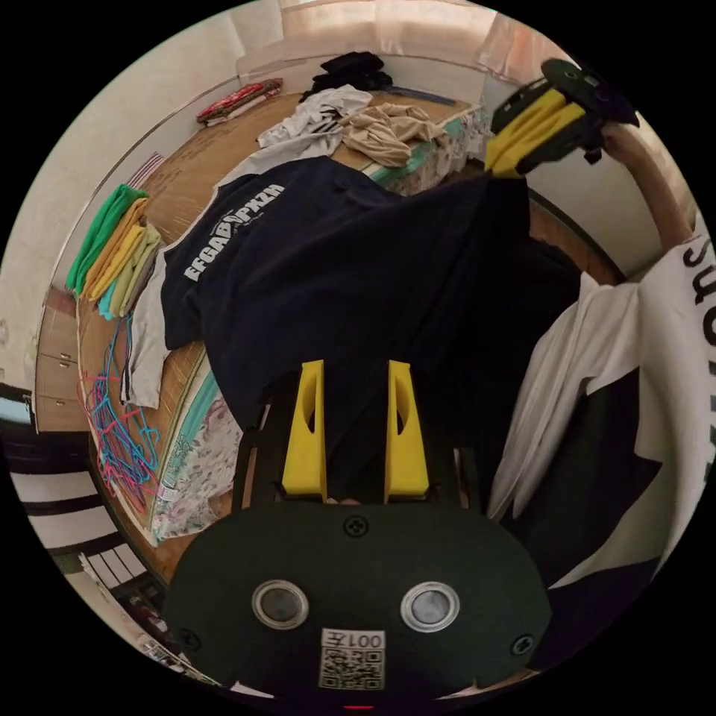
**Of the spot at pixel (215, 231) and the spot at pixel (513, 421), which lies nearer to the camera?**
spot at pixel (513, 421)

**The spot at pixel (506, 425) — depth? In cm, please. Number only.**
13.5

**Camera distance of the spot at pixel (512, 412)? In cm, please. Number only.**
13.7

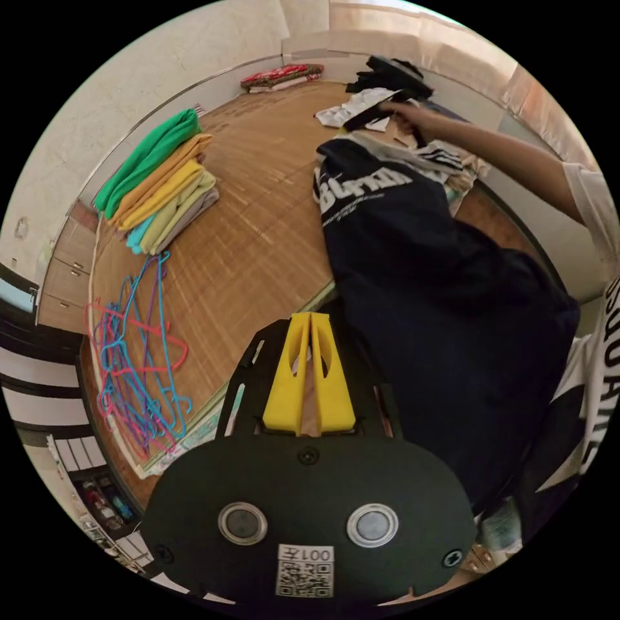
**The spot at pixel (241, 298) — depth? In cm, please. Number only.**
29.7

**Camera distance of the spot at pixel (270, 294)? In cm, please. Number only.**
28.9

